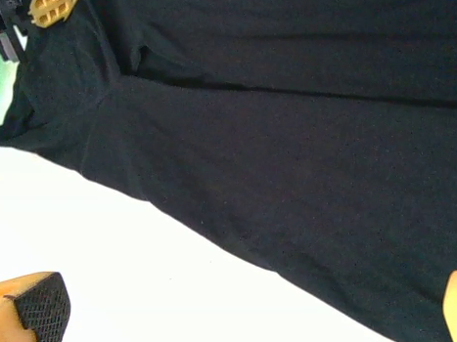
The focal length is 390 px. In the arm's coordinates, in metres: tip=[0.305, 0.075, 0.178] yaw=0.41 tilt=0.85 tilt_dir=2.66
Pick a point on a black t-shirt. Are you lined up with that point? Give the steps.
Black t-shirt: pixel (348, 116)
Going straight down, the gripper lands at: (419, 244)
Offset right in the image ≈ -0.037 m
Offset up in the image ≈ 0.083 m
Image right, in the arm's axes = (cos(yaw), sin(yaw)) = (cos(0.41), sin(0.41)) = (0.917, 0.399)
Image up, in the arm's axes = (-sin(yaw), cos(yaw)) = (-0.399, 0.917)
Move = offset right * image right + offset up * image up = -0.037 * (0.917, 0.399) + 0.083 * (-0.399, 0.917) = (-0.067, 0.061) m
Target = tip + move = (0.305, 0.075) + (-0.067, 0.061) = (0.238, 0.136) m
Distance to move = sqrt((-0.067)^2 + 0.061^2) = 0.091 m
Lined up (within 0.02 m)? 0.091 >= 0.02, so no
